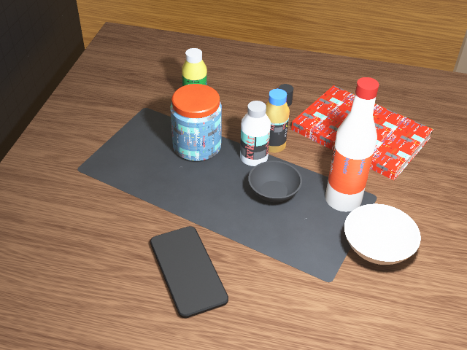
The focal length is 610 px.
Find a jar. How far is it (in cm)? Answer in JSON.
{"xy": [196, 122], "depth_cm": 99.0}
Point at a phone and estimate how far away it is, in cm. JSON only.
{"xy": [188, 272], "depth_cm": 87.6}
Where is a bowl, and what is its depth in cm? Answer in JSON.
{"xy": [381, 234], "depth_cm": 94.1}
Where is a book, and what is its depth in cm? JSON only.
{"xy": [389, 125], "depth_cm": 110.9}
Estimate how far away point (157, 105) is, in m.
1.169
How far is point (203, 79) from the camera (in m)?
1.128
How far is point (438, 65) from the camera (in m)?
2.412
